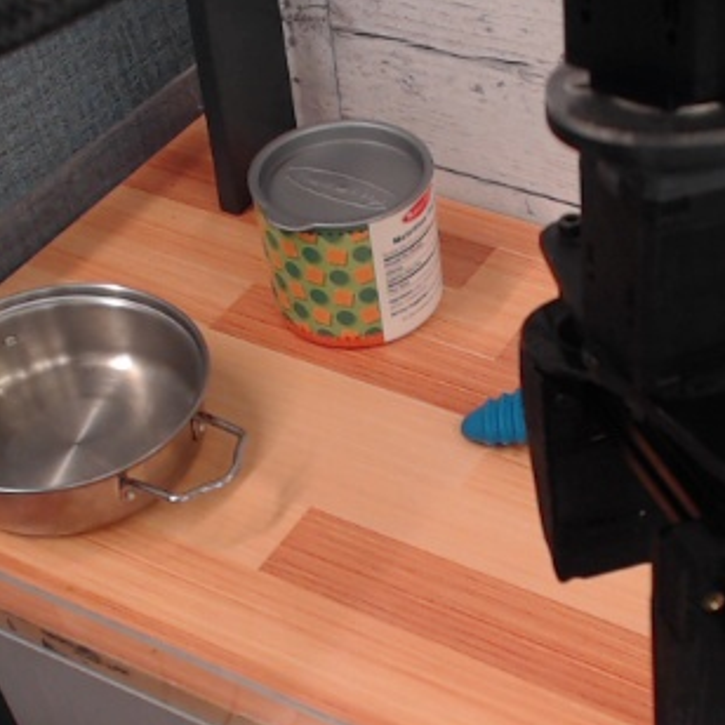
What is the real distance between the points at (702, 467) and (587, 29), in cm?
7.4
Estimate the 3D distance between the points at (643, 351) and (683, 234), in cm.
2.1
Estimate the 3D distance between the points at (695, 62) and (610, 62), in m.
0.02
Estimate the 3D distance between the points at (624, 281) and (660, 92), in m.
0.03
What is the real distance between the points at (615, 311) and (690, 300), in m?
0.02
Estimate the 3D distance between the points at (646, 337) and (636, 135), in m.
0.04
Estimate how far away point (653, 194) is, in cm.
20.8
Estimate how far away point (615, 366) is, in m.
0.23
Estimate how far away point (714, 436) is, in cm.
21.5
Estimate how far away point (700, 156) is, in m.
0.20
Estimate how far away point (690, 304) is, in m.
0.22
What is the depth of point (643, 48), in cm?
20.1
